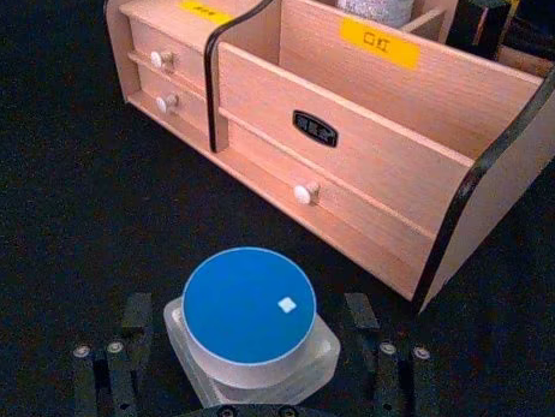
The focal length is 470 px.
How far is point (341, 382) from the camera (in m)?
0.220
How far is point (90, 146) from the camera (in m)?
0.362
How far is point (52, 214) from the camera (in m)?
0.309
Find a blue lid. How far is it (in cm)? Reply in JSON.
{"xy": [248, 297], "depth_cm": 19.2}
